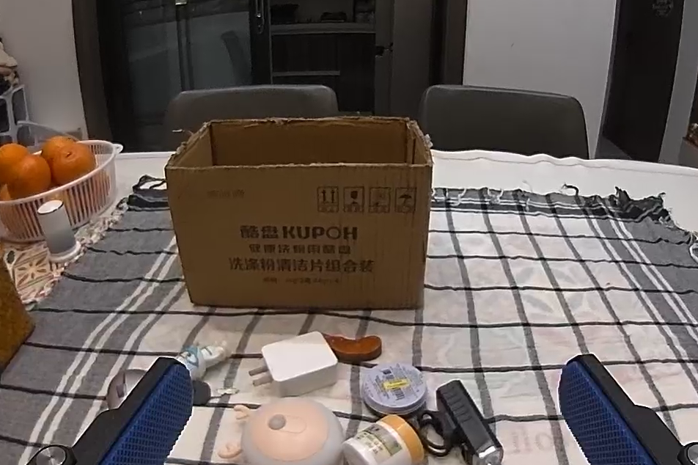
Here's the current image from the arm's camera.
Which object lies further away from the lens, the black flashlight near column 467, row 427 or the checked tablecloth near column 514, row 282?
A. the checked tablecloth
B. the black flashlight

A.

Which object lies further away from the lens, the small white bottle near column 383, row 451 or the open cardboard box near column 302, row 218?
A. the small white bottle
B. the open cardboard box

B.

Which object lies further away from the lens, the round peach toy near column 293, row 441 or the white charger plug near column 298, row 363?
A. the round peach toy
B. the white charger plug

B.

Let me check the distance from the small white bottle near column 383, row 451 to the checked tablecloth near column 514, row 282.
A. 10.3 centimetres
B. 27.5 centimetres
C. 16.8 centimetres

B.

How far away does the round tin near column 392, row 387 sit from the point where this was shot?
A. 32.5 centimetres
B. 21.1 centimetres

A.

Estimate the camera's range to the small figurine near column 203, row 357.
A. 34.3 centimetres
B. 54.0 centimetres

A.

